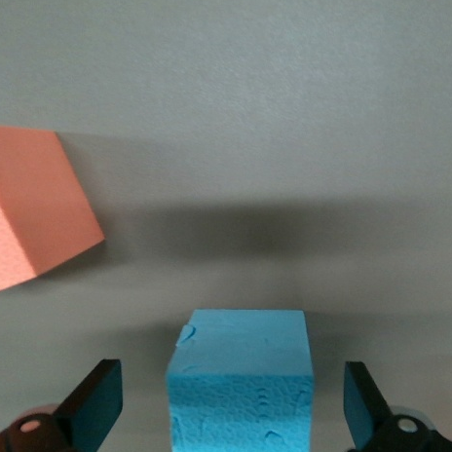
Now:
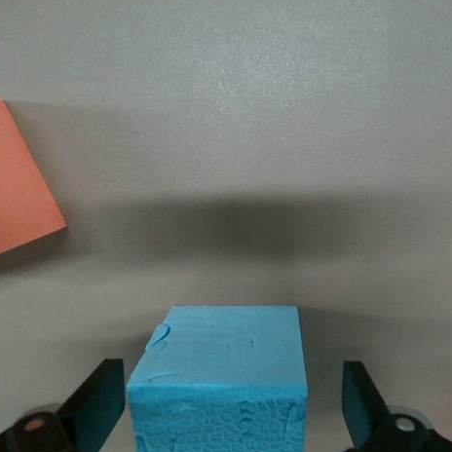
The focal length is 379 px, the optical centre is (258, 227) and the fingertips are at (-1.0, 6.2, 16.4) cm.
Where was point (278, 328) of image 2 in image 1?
[287, 329]
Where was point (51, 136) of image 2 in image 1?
[94, 162]
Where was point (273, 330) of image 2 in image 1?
[283, 331]
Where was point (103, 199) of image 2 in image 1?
[137, 215]
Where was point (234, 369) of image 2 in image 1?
[252, 362]
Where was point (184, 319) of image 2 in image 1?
[206, 320]
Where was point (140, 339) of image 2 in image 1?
[166, 338]
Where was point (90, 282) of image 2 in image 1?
[123, 288]
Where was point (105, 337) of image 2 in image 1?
[136, 335]
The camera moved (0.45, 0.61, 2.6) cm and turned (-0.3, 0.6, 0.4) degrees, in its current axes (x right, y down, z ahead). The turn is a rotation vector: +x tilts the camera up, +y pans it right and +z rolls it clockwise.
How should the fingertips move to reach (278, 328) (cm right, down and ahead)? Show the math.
In image 1: (287, 329)
Lens distortion: small
With the camera's turn undone = (287, 329) rotated by (0.3, -0.6, -0.4) degrees = (284, 327)
Parallax in x = 284 - 278 = 6 px, too small to triangulate
Depth: about 15.9 cm
Right of the camera = (x - centre x) * depth / focal length = (278 - 258) * 15.9 / 379 = 0.8 cm
Down from the camera = (y - centre y) * depth / focal length = (328 - 227) * 15.9 / 379 = 4.2 cm
Offset = (right, down, depth) - fingertips = (0.8, 4.2, 15.9) - (-1.0, 6.2, 16.4) = (1.8, -2.0, -0.5) cm
Between the fingers? no
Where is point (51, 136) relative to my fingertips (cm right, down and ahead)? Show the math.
In image 1: (94, 162)
Lens distortion: small
With the camera's turn undone = (94, 162) rotated by (0.3, -0.6, -0.4) degrees = (89, 161)
Parallax in x = 89 - 51 = 38 px
Pixels from centre = 89 - 258 = -169 px
Depth = (focal length * move right - pixels from centre * move ahead) / parallax = (379 * 0.45 - (-169) * 2.6) / 38 = (170.55 - (-439.4)) / 38 = 609.95 / 38 = 16.1 cm
Right of the camera = (x - centre x) * depth / focal length = (51 - 258) * 16.1 / 379 = -8.8 cm
Down from the camera = (y - centre y) * depth / focal length = (136 - 227) * 16.1 / 379 = -3.9 cm
Offset = (right, down, depth) - fingertips = (-8.8, -3.9, 16.1) - (-1.0, 6.2, 16.4) = (-7.8, -10.1, -0.3) cm
Between the fingers? no
